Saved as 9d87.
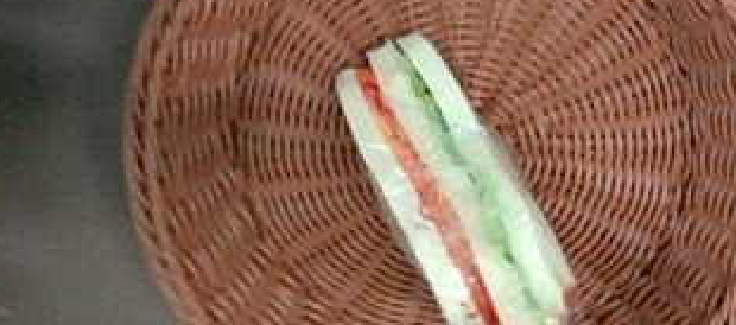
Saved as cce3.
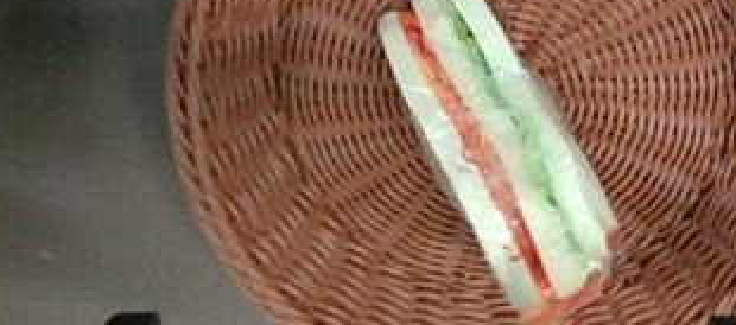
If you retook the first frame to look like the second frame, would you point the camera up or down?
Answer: down
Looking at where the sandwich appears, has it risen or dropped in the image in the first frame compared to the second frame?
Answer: dropped
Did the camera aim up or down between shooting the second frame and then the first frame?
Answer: up
